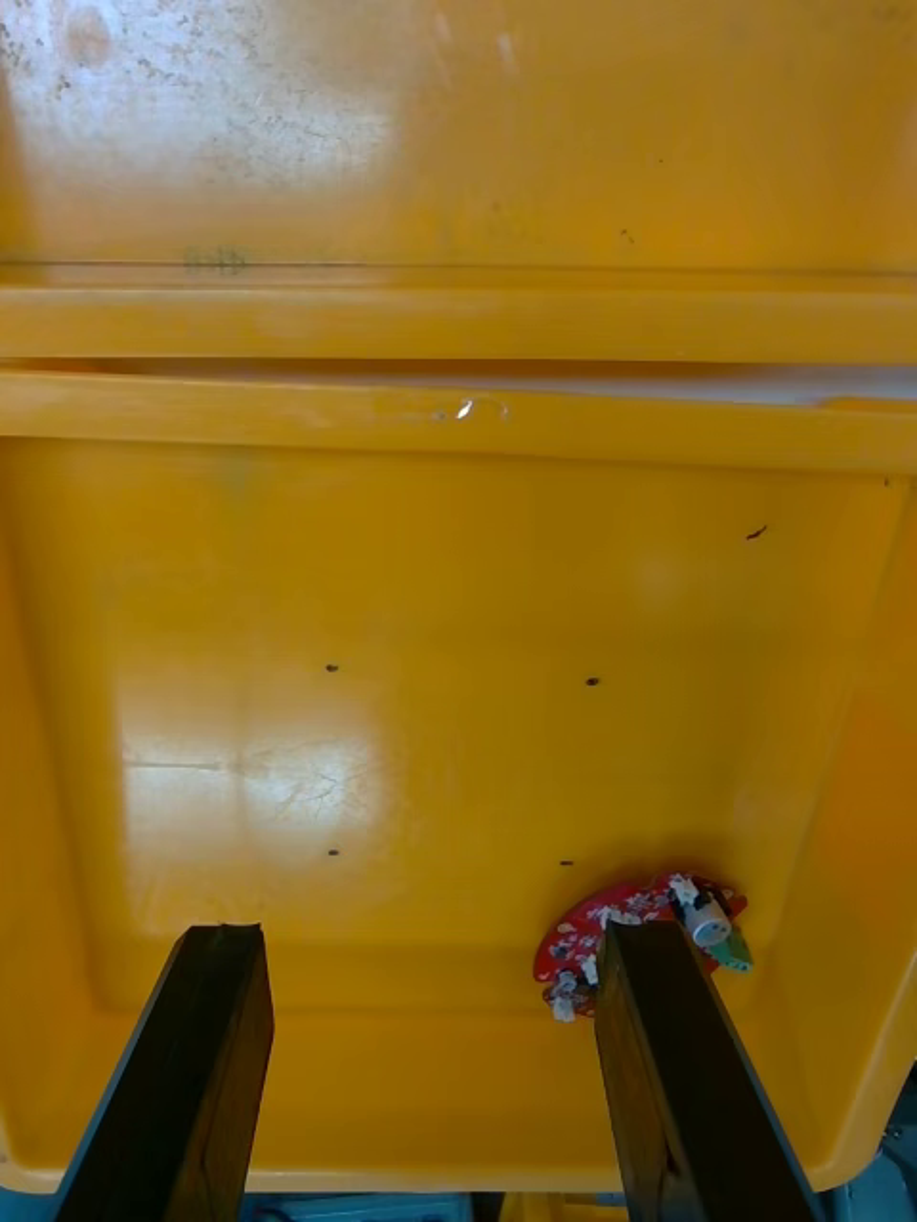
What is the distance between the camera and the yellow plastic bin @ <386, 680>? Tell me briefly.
Looks like 27.2 centimeters.
